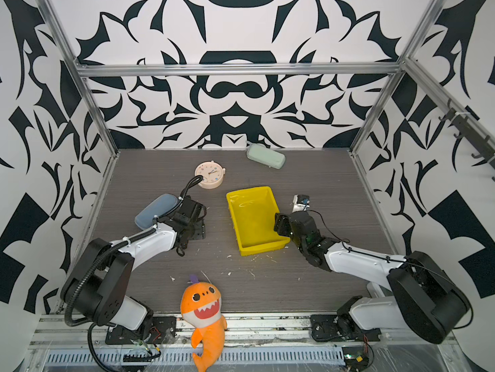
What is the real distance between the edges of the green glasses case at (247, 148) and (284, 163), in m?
0.188
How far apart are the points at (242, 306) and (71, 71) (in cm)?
101.9
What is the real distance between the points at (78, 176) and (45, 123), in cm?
25.5
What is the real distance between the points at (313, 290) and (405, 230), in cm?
42.7
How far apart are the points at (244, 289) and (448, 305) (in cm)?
52.8
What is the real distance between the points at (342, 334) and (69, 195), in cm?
100.7
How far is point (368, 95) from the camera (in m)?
1.053
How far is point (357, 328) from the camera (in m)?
0.637
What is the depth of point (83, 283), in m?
0.397
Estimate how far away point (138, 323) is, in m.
0.634
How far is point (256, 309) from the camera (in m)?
0.792
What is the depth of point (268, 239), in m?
0.939
